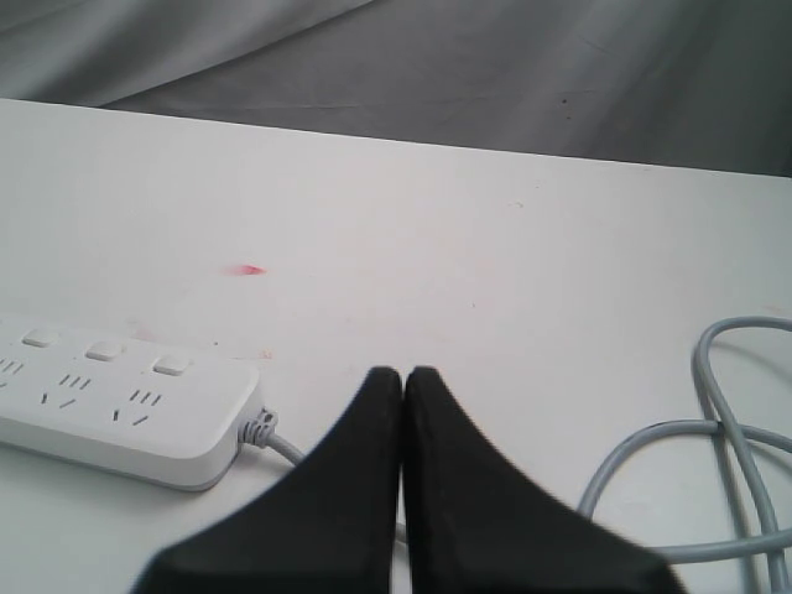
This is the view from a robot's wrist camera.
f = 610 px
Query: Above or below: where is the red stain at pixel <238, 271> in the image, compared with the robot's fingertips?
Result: above
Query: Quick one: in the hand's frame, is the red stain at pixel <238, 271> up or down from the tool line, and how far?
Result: down by 8.8 cm
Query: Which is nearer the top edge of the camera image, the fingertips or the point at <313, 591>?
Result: the fingertips
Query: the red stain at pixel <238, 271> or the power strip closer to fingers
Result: power strip
